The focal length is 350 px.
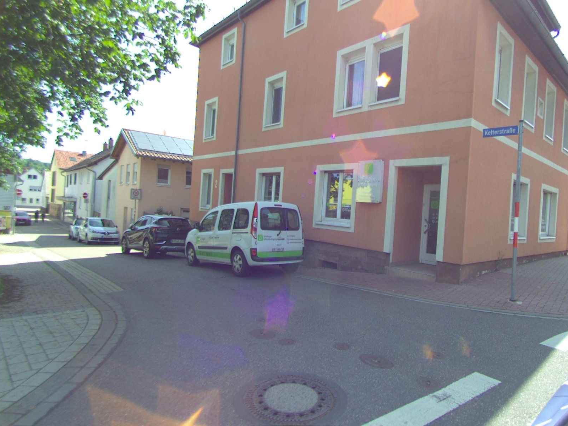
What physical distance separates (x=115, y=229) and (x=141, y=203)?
9845mm

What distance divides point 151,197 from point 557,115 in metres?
21.7

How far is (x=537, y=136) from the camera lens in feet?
31.9

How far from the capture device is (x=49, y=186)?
60954mm

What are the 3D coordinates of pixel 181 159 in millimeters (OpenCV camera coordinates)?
(-4623, -2351, 16067)

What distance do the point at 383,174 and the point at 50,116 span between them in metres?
8.12

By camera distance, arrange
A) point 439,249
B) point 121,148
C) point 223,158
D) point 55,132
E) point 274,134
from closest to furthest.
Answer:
point 439,249, point 55,132, point 274,134, point 223,158, point 121,148

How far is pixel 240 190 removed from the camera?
40.2ft

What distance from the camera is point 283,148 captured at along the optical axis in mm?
10502

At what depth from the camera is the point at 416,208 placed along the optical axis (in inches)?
341

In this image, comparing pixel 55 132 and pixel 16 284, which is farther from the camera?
pixel 55 132

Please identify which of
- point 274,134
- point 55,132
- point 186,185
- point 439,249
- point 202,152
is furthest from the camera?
point 186,185

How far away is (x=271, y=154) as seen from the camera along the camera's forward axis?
1093cm

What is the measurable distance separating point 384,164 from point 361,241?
179 cm

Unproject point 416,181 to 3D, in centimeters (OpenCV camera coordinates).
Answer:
(330, -75, 863)

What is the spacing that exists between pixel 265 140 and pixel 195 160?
4.95 m

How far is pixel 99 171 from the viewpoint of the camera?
30.3 m

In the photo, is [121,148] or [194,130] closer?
[194,130]

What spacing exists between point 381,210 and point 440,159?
5.58 ft

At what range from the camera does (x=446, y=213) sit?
6.66 m

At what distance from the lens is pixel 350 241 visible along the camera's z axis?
27.6ft

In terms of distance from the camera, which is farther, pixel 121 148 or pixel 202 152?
pixel 121 148

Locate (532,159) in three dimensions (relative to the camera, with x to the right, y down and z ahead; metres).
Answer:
(6.93, -1.44, 9.62)
